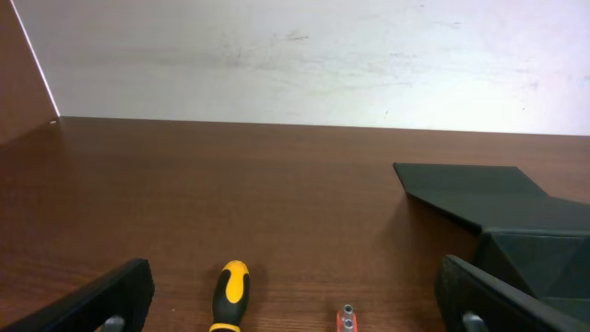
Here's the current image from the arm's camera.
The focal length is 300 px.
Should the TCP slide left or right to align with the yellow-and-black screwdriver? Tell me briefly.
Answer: Left, I think.
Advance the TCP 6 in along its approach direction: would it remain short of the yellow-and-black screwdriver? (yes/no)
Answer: No.
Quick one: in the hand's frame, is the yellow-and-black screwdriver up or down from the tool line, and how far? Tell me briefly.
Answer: I'd say 5.1 in down.
